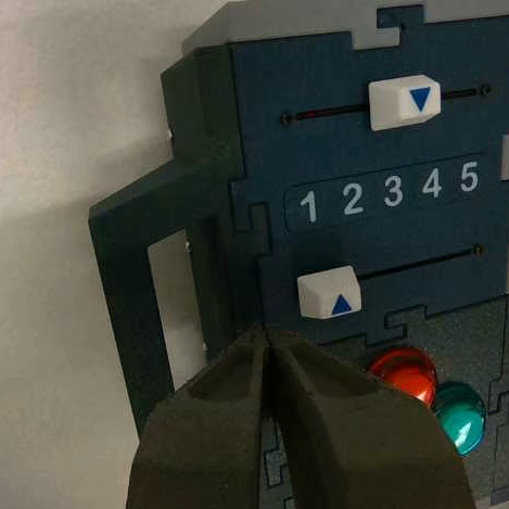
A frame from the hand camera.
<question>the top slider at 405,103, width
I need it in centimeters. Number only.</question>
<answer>1.4</answer>
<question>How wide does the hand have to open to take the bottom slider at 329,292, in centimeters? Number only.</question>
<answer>2.0</answer>
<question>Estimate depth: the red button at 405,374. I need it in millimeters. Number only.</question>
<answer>170</answer>
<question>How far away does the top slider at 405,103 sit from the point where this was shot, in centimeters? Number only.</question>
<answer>13.1</answer>
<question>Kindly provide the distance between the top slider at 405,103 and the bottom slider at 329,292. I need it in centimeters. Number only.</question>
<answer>5.8</answer>
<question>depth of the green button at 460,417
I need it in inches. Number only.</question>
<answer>7.2</answer>
